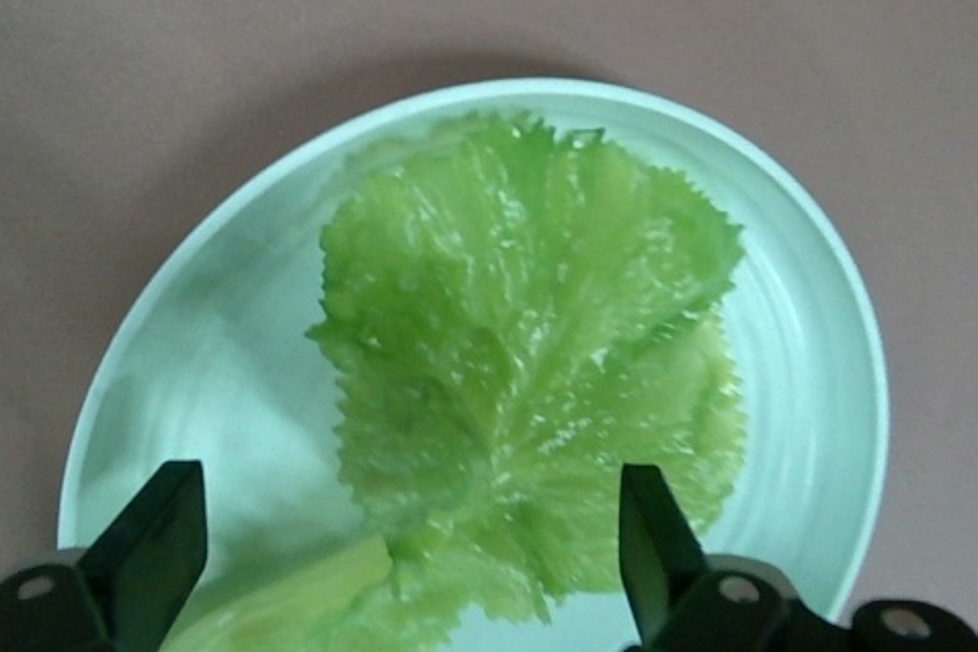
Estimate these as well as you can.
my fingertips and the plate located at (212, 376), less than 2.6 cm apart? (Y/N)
N
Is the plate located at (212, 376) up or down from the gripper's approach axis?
up
